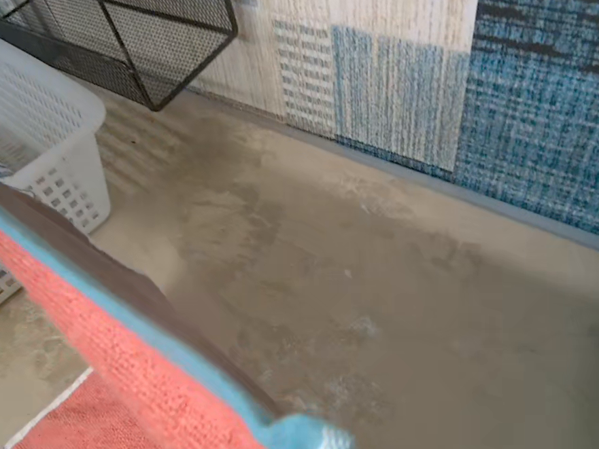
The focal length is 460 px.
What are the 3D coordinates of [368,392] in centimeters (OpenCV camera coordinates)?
(4.7, 10.6, 30.3)

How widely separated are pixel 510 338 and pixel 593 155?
15.0 cm

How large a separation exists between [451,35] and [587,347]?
234 mm

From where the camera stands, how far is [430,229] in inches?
14.96

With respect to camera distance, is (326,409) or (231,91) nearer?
(326,409)

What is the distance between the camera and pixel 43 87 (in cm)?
43.3

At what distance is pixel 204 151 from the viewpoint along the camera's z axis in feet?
1.620

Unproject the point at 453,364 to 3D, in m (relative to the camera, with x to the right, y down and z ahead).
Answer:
(0.105, 0.089, 0.306)

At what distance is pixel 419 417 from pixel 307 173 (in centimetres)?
23.7

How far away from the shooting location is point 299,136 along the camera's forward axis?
49.2 centimetres

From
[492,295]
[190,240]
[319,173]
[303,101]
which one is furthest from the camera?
[303,101]

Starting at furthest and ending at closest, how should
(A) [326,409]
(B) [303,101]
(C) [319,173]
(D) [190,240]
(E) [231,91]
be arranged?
1. (E) [231,91]
2. (B) [303,101]
3. (C) [319,173]
4. (D) [190,240]
5. (A) [326,409]

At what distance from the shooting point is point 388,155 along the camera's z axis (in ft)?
1.530

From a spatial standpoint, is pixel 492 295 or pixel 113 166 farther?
pixel 113 166

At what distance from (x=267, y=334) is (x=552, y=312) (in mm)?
206

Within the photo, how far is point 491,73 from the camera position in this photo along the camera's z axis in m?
0.352

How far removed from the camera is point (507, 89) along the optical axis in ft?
1.156

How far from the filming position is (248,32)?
484mm

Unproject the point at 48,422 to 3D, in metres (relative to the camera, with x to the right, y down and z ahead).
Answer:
(-0.176, 0.131, 0.330)

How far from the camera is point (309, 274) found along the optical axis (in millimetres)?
372

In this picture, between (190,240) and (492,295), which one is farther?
(190,240)

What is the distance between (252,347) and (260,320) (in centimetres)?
2.1

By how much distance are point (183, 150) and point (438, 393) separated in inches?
13.62
